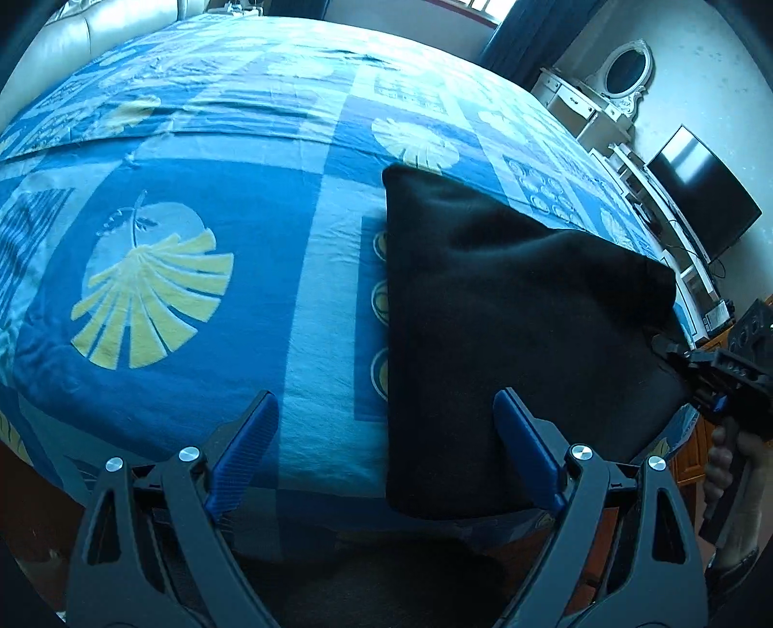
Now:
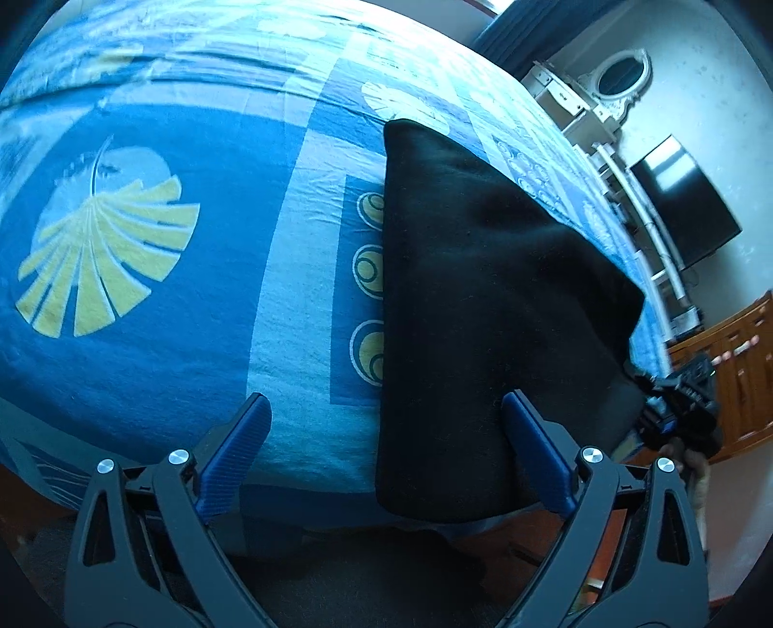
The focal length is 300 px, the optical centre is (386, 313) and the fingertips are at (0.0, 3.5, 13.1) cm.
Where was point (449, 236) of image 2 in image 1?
[438, 263]
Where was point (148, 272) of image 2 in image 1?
[193, 314]
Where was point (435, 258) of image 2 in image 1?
[426, 284]
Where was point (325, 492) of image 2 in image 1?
[351, 497]
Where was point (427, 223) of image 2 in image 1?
[418, 254]
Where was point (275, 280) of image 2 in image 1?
[304, 317]
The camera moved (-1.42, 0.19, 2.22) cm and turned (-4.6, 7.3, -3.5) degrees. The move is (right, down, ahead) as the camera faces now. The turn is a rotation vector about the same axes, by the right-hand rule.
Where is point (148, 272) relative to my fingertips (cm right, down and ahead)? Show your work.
In image 1: (193, 314)
Lens distortion: too large to triangulate
Depth ≈ 11.2 cm
Right of the camera ≈ -11.7 cm
Down from the camera ≈ -2.0 cm
From the fingertips = (right, down, depth) - fingertips = (-11.7, -2.0, 11.2) - (0.0, 3.5, 13.1) = (-11.7, -5.5, -1.9) cm
Would the fingertips close on that exact spot? no
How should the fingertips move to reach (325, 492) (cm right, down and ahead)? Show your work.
In image 1: (351, 497)
Lens distortion: too large to triangulate
Depth ≈ 12.1 cm
Right of the camera ≈ -2.8 cm
Down from the camera ≈ 8.5 cm
From the fingertips = (right, down, depth) - fingertips = (-2.8, 8.5, 12.1) - (0.0, 3.5, 13.1) = (-2.8, 5.0, -1.0) cm
Would the fingertips close on that exact spot? no
